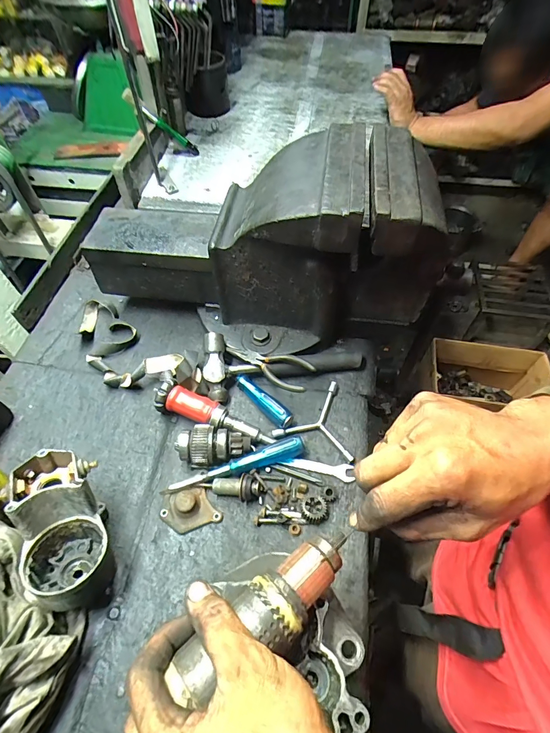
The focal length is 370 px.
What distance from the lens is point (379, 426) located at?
1574 mm

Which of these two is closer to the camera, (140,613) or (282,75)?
(140,613)

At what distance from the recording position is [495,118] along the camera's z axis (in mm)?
871

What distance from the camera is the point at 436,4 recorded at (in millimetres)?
1705

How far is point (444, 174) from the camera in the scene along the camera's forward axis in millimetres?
2331

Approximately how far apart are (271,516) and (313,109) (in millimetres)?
1134

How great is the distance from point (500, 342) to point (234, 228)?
176.1 cm

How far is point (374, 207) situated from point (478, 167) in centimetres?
243.5

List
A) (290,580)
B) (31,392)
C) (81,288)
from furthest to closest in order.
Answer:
(81,288) → (31,392) → (290,580)

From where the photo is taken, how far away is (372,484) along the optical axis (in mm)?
239

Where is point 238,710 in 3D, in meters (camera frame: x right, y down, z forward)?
(-0.019, 0.179, 0.190)

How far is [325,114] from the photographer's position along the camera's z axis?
1059 mm

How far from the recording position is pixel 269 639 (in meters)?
0.236

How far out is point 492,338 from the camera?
1.787 metres

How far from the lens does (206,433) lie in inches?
19.37

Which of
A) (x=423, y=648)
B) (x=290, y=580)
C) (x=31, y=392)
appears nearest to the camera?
(x=290, y=580)

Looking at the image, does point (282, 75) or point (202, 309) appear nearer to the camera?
point (202, 309)

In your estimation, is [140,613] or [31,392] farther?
[31,392]

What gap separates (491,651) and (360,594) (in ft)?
0.456

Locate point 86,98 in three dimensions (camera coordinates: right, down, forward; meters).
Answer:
(-0.548, -0.778, 1.063)

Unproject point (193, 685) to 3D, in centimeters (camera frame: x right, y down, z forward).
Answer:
(-4.8, 18.9, 21.6)

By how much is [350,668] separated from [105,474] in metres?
0.371

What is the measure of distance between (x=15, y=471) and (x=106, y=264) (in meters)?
0.321
